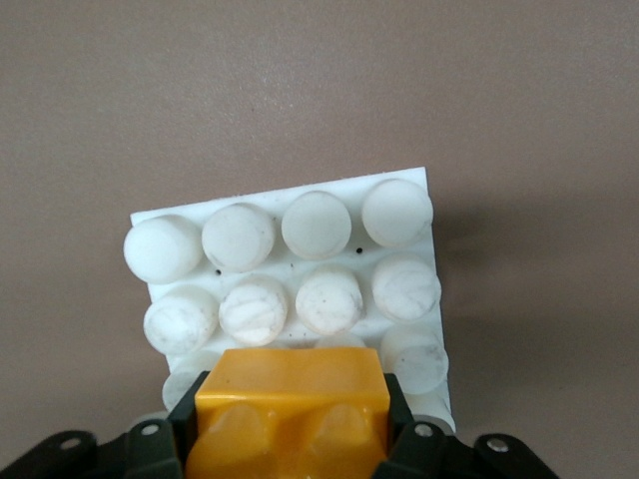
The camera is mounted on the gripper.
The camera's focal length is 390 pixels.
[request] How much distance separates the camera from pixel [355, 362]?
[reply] ~132 mm
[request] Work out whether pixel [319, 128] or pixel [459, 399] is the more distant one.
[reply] Pixel [459, 399]
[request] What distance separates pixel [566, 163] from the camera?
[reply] ~161 mm
